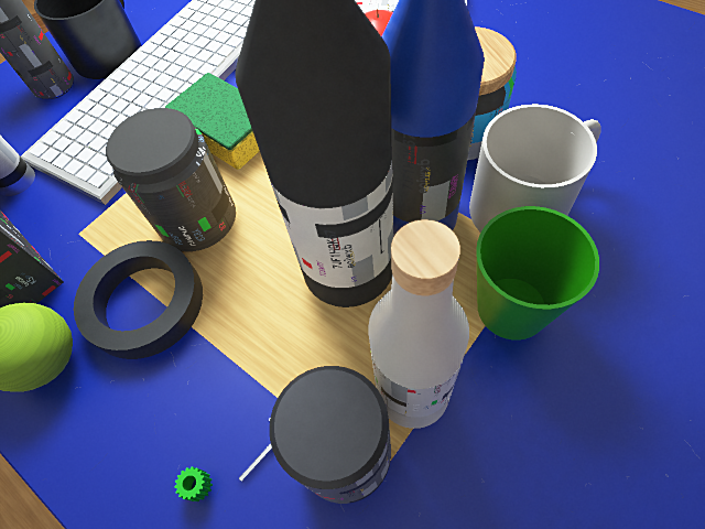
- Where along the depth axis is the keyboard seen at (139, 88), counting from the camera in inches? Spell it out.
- Twenty-four inches.
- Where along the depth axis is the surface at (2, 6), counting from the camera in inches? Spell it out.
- Twenty-one inches.
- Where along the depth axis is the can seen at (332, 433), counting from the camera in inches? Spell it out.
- Twelve inches.
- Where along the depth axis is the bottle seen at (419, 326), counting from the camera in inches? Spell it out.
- Ten inches.
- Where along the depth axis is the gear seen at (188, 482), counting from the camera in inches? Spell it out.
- Sixteen inches.
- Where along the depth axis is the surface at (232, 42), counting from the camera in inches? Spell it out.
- Twenty-five inches.
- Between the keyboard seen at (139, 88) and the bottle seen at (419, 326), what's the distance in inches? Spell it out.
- Twenty inches.
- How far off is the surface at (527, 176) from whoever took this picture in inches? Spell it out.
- Twenty inches.
